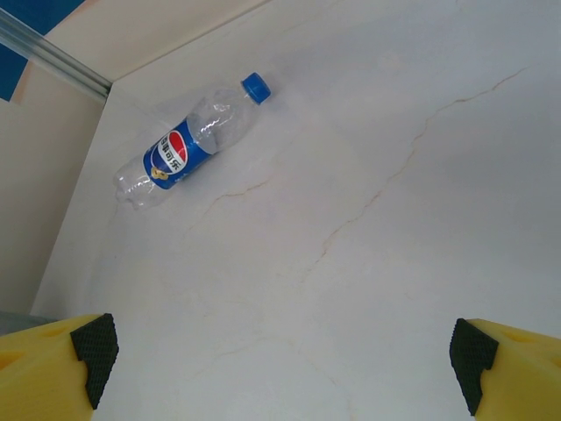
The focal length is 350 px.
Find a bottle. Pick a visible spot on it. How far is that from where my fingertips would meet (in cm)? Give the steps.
Where the fingertips would meet: pixel (283, 333), depth ≈ 9.4 cm
Bottle: pixel (223, 116), depth ≈ 37.9 cm
Ahead = object depth - fingertip depth = 37.9 - 9.4 = 28.5 cm
Right of the fingertips ≈ -6.3 cm
Down from the fingertips ≈ -13.7 cm
Straight-line distance = √(ahead² + right² + down²) = √(28.5² + (-6.3)² + (-13.7)²) = 32.2 cm
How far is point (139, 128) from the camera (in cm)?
57.3
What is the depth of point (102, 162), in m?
0.613
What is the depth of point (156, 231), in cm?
44.3
